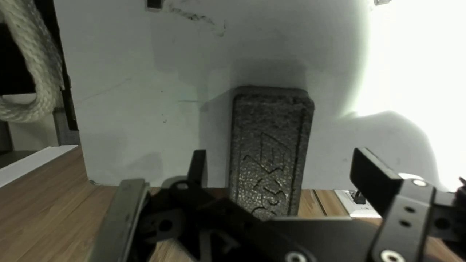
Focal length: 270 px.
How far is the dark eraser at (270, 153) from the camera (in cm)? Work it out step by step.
Real size ≈ 5.3 cm
Opposite edges: (229, 150), (306, 156)
Size in the image = sqrt((306 - 229)^2 + (156 - 150)^2) = 77 px
Depth = focal length * real size / size in the image = 270 * 5.3 / 77 = 18.6 cm
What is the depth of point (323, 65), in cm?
18.2
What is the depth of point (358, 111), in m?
0.189
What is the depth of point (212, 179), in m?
0.213
